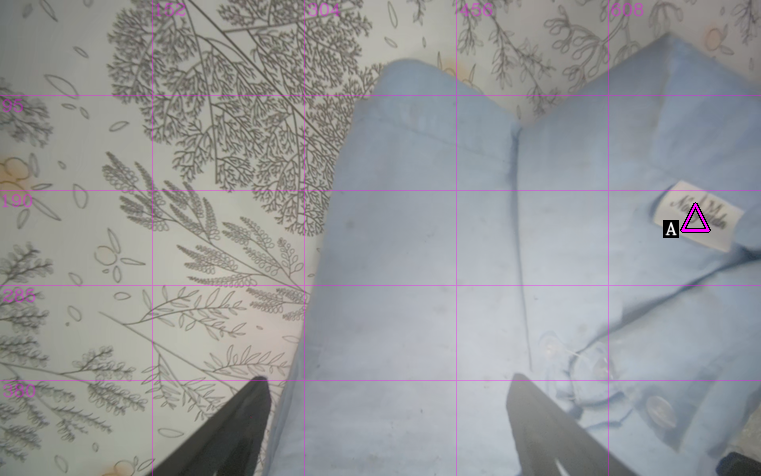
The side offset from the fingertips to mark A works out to 13.2 cm to the right.
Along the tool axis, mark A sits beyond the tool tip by 4.1 cm.
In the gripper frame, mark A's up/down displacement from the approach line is 4.4 cm up.
